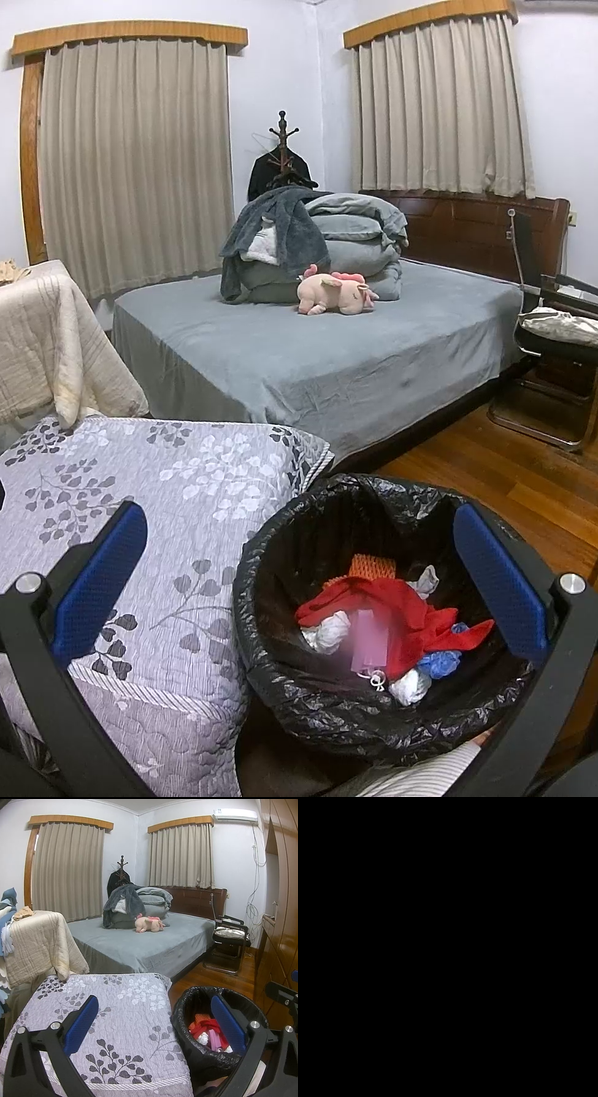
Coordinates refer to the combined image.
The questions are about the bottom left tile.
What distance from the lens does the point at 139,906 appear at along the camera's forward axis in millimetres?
1557

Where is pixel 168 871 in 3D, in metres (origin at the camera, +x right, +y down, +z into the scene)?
(0.383, -1.571, 2.581)

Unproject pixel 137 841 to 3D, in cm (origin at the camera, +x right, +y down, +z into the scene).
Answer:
(-33.8, -275.6, 284.0)

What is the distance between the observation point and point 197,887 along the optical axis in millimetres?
2342

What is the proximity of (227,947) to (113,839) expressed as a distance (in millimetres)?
3213

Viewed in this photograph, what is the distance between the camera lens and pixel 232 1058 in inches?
8.10

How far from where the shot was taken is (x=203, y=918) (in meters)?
2.20

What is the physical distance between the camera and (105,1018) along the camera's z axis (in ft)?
1.28

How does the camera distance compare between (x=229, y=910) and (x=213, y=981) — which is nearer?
(x=213, y=981)

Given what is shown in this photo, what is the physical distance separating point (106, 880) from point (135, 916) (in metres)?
1.82

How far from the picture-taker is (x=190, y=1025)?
459mm

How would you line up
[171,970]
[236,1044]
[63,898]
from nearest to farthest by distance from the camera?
[236,1044], [171,970], [63,898]

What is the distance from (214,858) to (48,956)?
2.75 meters

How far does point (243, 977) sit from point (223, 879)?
170.4 centimetres

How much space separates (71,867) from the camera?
1.98m

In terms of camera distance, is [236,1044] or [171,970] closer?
[236,1044]

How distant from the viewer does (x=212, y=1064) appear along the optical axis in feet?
0.70
